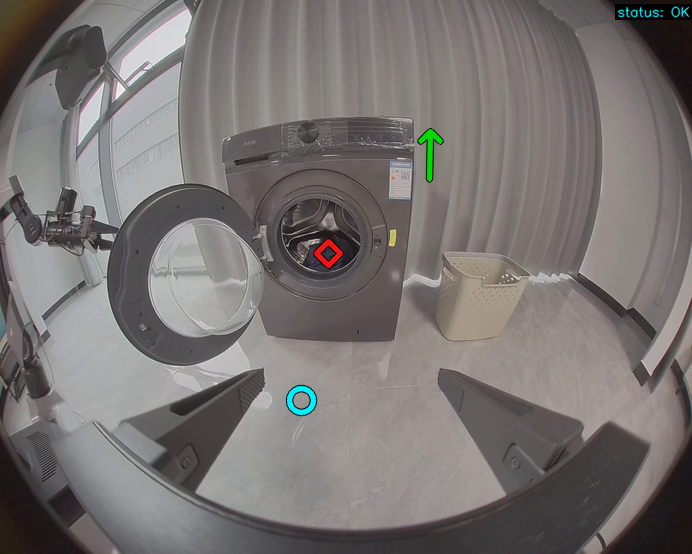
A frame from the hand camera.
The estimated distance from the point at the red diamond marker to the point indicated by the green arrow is 37 inches.
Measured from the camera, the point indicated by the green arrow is 34 inches away.
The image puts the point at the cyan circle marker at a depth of 23 inches.
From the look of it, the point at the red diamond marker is 30 inches from the camera.
